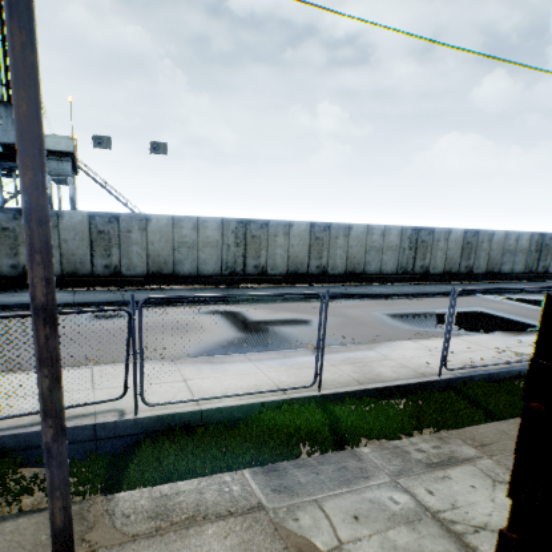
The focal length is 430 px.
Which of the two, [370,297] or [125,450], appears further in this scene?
[370,297]

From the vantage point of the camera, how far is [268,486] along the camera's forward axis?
556 cm

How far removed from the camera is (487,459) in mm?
6585

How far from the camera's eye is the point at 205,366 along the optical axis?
10.1 meters

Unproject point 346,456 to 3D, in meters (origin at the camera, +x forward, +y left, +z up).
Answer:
(6.42, -1.11, -2.86)

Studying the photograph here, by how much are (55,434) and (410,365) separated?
914 centimetres

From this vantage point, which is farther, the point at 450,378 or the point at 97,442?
the point at 450,378

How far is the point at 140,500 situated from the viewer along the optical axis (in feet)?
16.7

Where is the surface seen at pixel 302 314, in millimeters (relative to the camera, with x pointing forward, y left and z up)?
(17221, -1076, -1647)

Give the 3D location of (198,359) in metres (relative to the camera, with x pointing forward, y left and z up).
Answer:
(10.54, 1.95, -2.16)

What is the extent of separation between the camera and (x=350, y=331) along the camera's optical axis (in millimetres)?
14884

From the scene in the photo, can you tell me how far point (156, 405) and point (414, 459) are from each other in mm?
4515

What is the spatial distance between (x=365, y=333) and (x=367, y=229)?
1121 cm

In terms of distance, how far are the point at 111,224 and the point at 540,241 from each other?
28326mm

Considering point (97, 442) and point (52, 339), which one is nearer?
point (52, 339)

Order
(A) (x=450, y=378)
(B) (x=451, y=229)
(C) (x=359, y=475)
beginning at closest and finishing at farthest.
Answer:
(C) (x=359, y=475) → (A) (x=450, y=378) → (B) (x=451, y=229)

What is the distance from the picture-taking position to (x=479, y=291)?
81.9ft

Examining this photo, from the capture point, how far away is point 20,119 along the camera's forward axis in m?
3.50

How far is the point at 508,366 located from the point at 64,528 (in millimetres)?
11158

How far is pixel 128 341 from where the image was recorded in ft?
23.6

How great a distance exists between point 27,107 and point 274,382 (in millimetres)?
7180

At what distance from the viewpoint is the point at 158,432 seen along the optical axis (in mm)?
7494

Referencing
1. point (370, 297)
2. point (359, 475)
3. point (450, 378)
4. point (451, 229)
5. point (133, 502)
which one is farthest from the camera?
point (451, 229)
